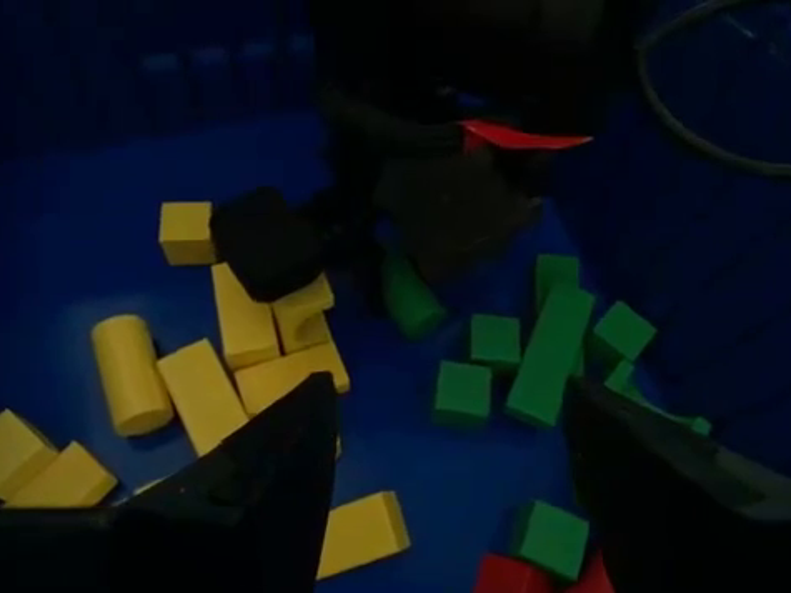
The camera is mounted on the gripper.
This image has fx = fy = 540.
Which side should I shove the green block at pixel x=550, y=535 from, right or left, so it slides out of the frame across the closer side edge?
left
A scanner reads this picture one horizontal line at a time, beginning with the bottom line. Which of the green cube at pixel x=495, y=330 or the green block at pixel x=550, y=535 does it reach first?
the green block
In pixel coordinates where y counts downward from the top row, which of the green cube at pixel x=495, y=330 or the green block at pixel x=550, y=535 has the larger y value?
the green block
